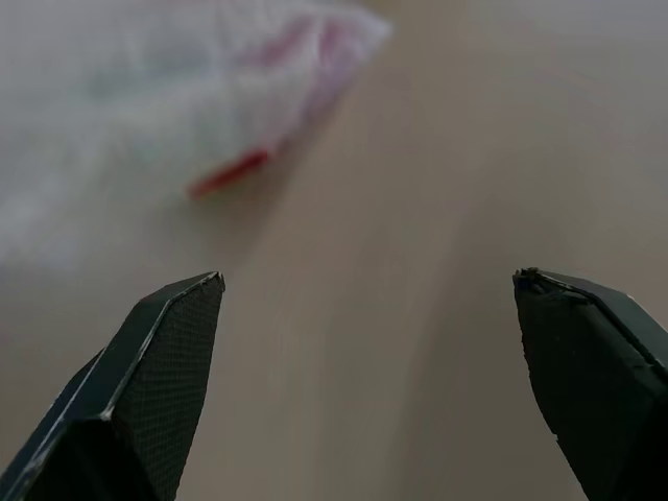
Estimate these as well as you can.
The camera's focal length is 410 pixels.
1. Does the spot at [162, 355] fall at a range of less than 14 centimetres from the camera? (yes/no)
Yes
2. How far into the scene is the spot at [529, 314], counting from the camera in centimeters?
9.3 centimetres
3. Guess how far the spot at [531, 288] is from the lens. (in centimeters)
9.2 centimetres
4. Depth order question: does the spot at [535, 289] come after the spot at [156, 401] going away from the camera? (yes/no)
Yes
